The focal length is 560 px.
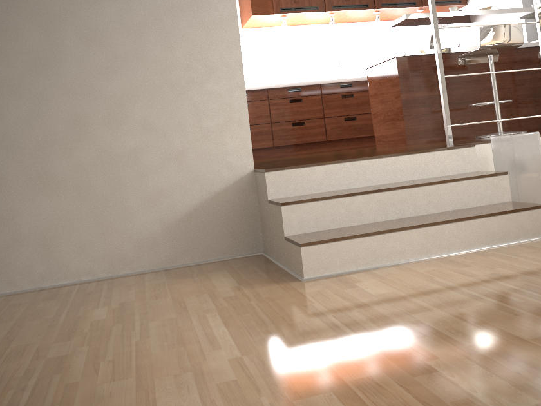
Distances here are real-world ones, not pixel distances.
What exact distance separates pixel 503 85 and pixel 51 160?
382 cm

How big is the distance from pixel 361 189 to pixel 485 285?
37.3 inches

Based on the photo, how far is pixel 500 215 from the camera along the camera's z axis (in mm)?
2580

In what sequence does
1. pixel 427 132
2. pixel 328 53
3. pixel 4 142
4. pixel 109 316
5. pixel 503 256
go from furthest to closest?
pixel 328 53, pixel 427 132, pixel 4 142, pixel 503 256, pixel 109 316

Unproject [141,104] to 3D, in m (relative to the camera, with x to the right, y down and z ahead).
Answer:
(-0.67, -0.51, 2.90)

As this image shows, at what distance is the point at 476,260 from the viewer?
7.76 ft

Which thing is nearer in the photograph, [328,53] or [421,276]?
[421,276]

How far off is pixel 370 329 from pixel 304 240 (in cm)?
79

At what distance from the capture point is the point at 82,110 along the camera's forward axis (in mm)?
2833

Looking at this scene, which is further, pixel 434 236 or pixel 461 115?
pixel 461 115

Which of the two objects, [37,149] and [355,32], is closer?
[37,149]

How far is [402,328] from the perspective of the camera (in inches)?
65.9

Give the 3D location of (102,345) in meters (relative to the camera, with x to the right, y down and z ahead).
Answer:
(-0.53, 0.44, 1.86)

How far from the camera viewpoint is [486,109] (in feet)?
15.8

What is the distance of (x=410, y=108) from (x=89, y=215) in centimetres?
286

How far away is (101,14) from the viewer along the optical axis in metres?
2.82

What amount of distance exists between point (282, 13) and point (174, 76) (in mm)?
3488

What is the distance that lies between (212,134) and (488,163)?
1685 mm

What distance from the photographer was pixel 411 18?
14.5 ft

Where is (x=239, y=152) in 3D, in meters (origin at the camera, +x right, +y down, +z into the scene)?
(-0.17, -0.27, 3.04)

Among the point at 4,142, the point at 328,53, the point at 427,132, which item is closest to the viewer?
the point at 4,142

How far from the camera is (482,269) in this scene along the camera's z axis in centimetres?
221

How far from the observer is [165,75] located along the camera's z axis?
2.92 metres
